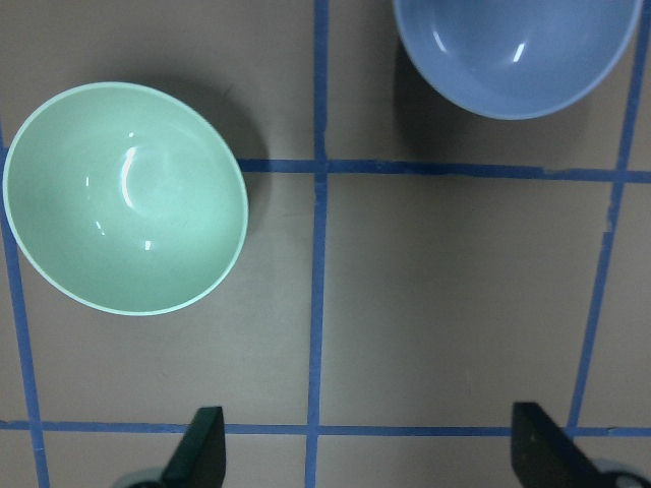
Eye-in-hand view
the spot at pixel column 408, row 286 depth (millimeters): 394
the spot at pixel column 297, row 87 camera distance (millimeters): 348
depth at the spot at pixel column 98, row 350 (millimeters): 396
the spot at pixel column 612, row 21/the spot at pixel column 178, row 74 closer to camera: spot at pixel column 612, row 21
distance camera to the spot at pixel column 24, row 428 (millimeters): 413
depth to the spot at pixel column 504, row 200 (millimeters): 379
